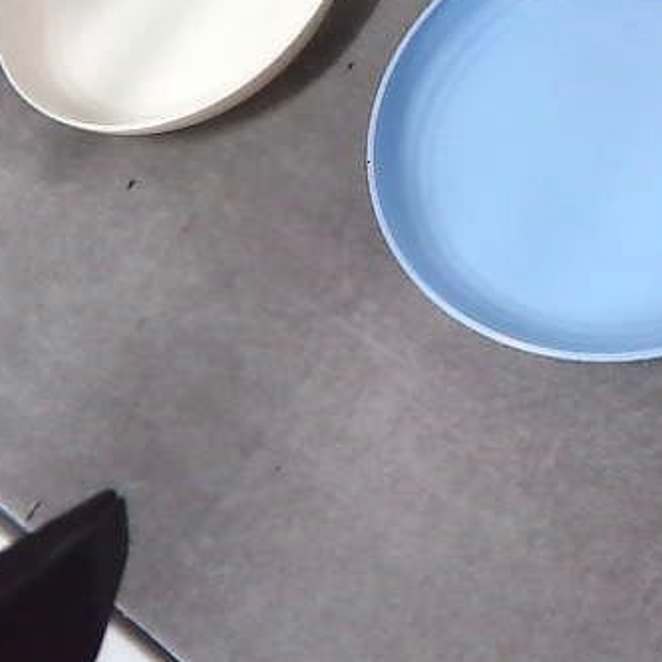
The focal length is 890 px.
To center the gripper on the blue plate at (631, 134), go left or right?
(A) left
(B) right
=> (B)
